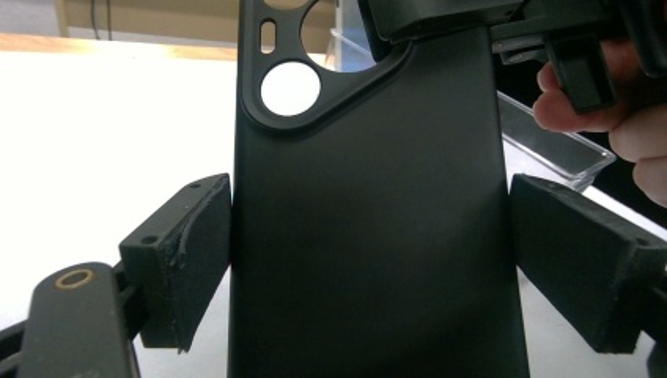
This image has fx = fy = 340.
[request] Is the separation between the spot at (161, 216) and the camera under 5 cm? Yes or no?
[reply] no
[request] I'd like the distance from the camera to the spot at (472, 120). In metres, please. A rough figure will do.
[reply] It's about 0.09 m away.
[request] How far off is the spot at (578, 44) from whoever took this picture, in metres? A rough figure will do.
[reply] I'd say 0.12 m.
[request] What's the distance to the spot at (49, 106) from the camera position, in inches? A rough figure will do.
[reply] It's roughly 10 in from the lens.
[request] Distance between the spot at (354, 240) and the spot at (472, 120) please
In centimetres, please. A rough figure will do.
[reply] It comes to 5 cm.
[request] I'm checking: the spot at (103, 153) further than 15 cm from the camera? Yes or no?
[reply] yes
